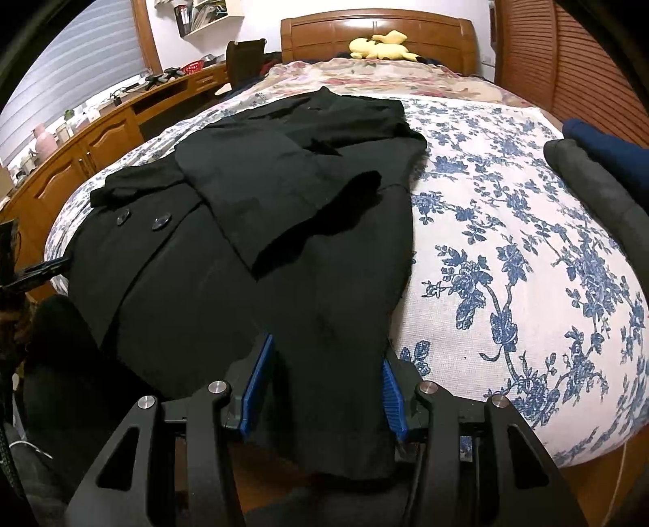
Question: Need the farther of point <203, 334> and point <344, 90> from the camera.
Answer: point <344, 90>

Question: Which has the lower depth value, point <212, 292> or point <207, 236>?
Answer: point <212, 292>

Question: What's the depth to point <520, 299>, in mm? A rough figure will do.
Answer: 113 mm

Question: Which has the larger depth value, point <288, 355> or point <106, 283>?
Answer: point <106, 283>

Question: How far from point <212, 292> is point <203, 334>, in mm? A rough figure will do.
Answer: 25 mm

